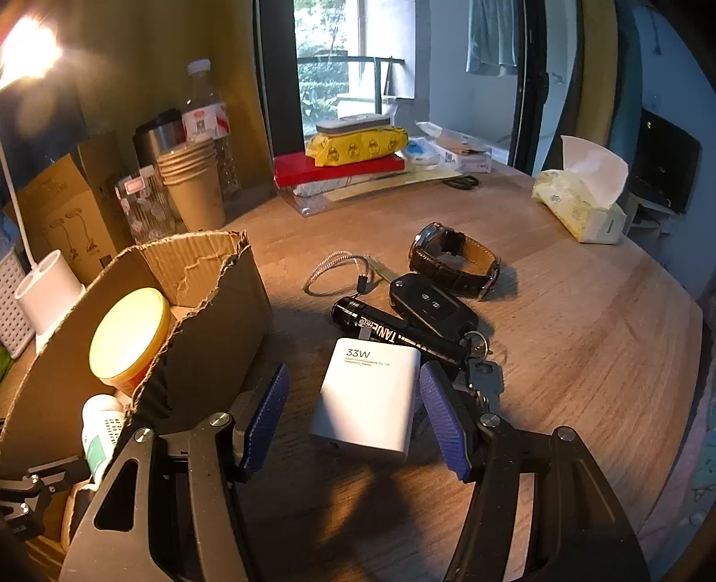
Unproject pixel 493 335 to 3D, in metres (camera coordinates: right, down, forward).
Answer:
(0.096, 0.029, 0.172)

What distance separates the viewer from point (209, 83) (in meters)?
0.25

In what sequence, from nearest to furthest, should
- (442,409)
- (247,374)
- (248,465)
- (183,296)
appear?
(248,465), (442,409), (247,374), (183,296)

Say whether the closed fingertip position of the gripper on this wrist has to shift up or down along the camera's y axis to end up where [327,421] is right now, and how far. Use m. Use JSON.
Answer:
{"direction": "down", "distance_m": 0.020}

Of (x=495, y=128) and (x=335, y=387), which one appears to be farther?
(x=495, y=128)

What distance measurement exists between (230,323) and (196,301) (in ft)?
0.28

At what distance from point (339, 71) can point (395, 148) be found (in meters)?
2.21

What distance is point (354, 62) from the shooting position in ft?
5.60

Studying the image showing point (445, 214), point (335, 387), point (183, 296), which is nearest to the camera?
point (335, 387)

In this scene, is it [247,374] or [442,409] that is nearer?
[442,409]

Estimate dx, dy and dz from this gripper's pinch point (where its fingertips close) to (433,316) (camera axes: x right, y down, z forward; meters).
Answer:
(0.049, -0.021, 0.038)

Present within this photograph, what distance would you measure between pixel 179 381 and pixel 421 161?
411mm

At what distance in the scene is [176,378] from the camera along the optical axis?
0.299 feet

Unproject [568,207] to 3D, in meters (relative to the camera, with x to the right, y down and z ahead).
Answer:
(0.263, -0.104, 0.250)

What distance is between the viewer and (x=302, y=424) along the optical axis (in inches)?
5.40

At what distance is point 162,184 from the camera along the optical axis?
248 mm

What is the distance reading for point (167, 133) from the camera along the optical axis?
26.2cm

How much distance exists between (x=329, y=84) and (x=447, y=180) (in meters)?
2.22

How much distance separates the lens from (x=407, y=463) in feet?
0.39

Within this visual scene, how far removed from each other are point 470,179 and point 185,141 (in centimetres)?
41.8

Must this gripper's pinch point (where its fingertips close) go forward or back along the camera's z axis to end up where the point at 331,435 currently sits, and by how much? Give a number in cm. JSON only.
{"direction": "back", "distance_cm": 2.3}

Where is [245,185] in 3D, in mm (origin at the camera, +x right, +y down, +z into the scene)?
(-174, -173, 397)

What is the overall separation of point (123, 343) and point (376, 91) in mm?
2411

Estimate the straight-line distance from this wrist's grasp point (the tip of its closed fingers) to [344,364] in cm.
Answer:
0.8

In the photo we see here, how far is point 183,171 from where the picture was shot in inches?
9.28

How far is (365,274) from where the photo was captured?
0.21 m

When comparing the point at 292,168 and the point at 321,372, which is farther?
the point at 292,168
